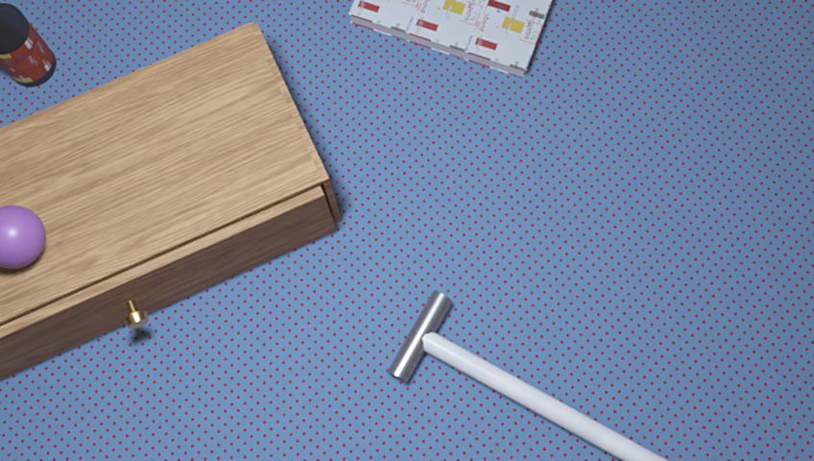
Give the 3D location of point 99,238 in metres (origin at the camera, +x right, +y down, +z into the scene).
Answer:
(-0.333, 0.009, 1.132)

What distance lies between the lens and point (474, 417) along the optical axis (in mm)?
1214

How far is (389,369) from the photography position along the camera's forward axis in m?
1.21

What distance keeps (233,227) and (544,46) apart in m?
0.48

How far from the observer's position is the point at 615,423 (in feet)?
3.96

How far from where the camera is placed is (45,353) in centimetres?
122.3

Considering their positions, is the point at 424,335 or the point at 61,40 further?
the point at 61,40

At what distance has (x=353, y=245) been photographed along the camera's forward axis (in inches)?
50.37

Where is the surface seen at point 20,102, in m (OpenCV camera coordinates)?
(-0.499, -0.165, 1.351)

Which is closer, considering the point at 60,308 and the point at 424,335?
the point at 60,308

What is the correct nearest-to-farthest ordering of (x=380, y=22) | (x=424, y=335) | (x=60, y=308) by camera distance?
(x=60, y=308) < (x=424, y=335) < (x=380, y=22)

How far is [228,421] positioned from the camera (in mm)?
1222

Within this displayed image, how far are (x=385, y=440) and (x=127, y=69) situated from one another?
22.98 inches

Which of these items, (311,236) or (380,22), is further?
(380,22)

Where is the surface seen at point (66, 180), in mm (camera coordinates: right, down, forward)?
(-375, -55, 1153)

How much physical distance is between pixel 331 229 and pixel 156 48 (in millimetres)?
349

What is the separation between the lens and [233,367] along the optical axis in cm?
124.0

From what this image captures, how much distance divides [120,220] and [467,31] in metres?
0.50

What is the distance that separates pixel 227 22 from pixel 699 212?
0.65 metres

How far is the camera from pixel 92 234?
113.3 centimetres

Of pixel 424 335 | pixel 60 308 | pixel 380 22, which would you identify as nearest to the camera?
pixel 60 308

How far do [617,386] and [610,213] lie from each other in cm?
21.1

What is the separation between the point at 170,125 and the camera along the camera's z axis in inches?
45.97
